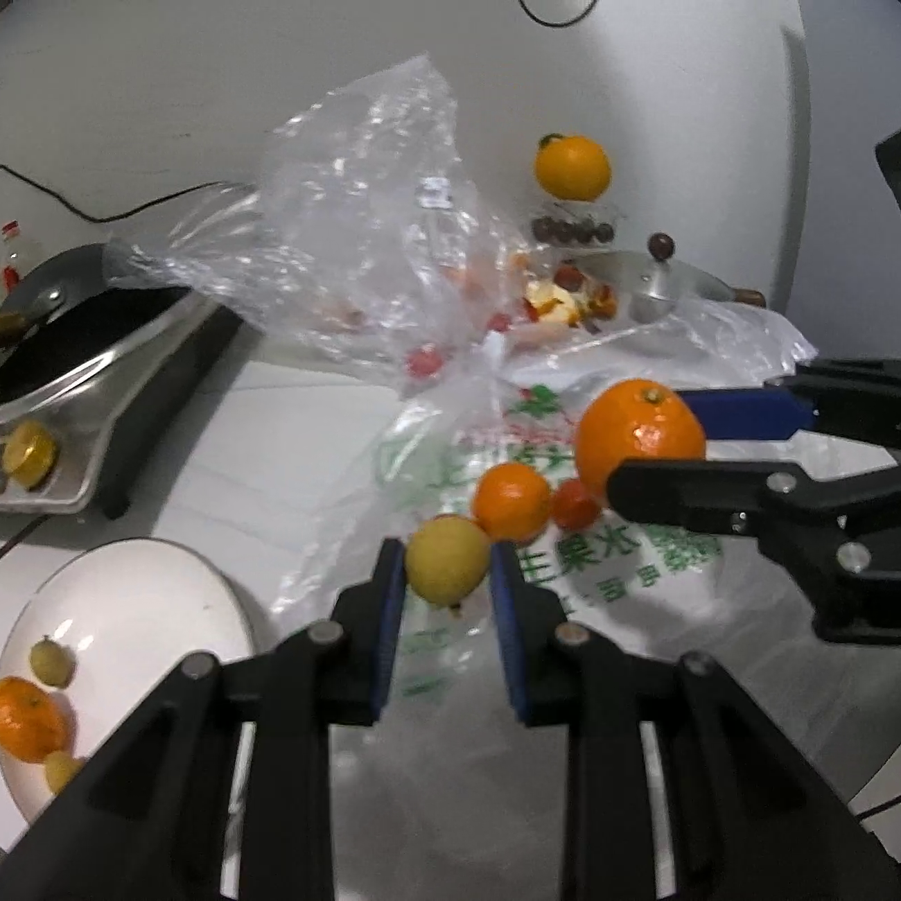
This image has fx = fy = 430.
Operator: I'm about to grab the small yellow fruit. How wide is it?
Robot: Probably around 2.6 cm.
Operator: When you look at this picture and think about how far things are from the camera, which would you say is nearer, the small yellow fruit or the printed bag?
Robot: The small yellow fruit is closer.
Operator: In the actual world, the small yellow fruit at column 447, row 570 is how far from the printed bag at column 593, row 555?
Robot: My estimate is 12.1 cm.
